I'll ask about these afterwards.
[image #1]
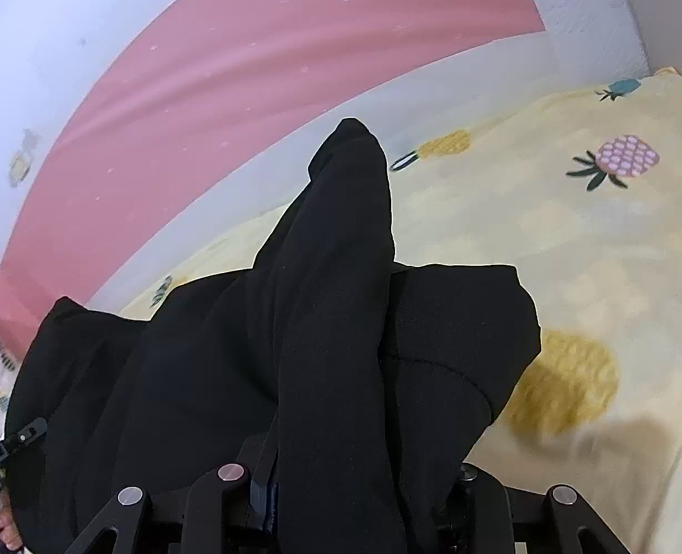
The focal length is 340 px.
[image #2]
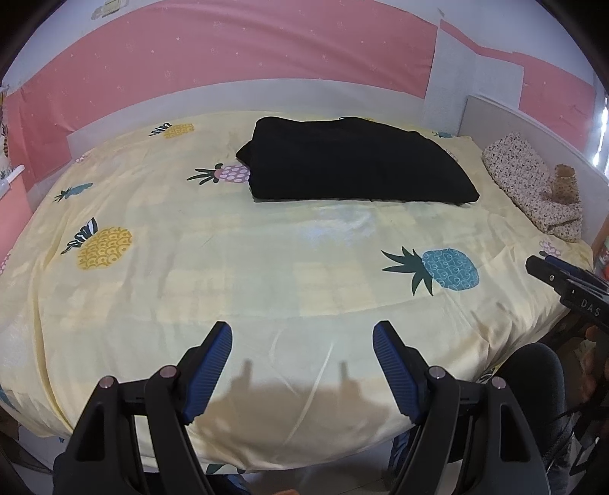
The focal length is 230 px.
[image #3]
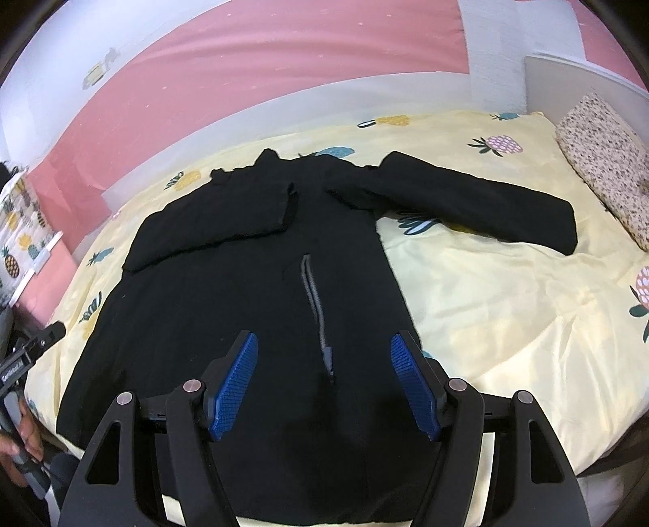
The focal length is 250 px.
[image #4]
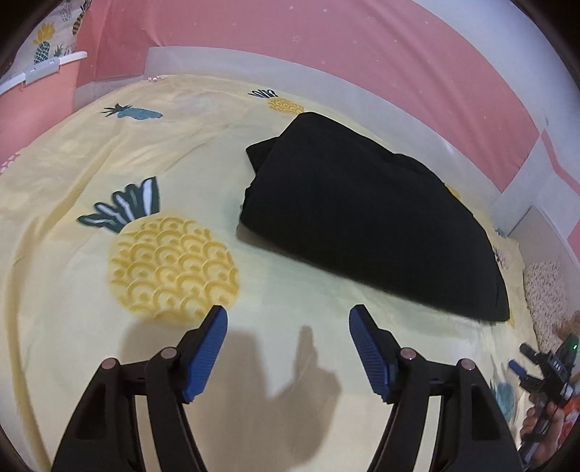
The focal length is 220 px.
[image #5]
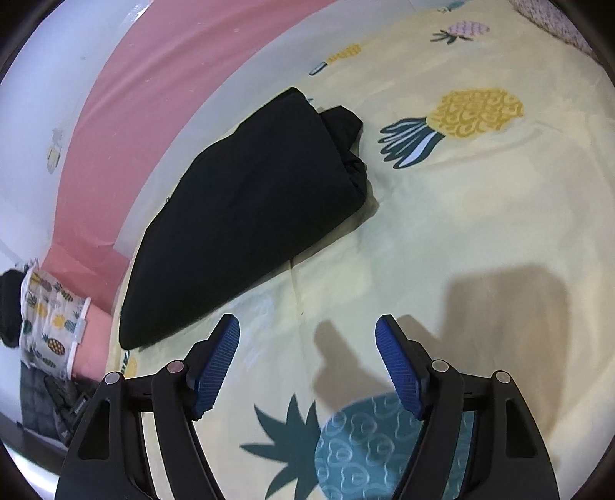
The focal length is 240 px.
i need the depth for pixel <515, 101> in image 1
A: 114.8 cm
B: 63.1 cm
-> B
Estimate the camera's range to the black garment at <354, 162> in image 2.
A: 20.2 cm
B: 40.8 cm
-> B
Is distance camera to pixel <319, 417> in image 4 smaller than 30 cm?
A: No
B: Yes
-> B
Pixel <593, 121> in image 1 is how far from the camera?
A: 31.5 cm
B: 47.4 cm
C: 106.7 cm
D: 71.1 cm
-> B
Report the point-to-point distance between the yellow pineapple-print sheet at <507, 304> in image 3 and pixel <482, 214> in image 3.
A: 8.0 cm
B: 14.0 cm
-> B
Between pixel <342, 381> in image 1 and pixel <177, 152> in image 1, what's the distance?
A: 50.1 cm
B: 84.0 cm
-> B
